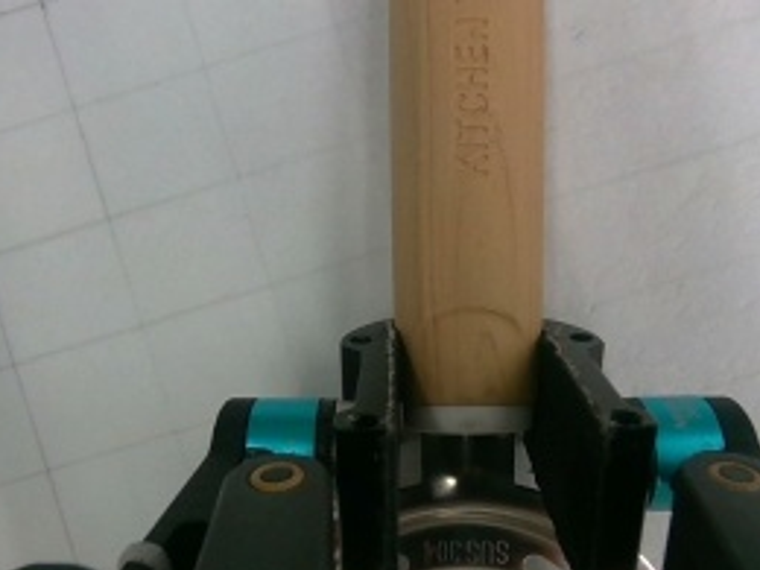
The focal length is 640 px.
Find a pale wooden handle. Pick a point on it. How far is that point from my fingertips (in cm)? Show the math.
Where the fingertips would meet: pixel (450, 387), depth ≈ 11.2 cm
Pale wooden handle: pixel (466, 42), depth ≈ 8.2 cm
Forward = object depth - fingertip depth = 8.2 - 11.2 = -3.0 cm
Right of the fingertips ≈ 0.0 cm
Down from the fingertips ≈ -4.6 cm
Total distance = √(forward² + right² + down²) = √((-3.0)² + 0.0² + (-4.6)²) = 5.5 cm
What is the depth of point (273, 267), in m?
0.110
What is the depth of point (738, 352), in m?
0.108
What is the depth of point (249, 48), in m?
0.109
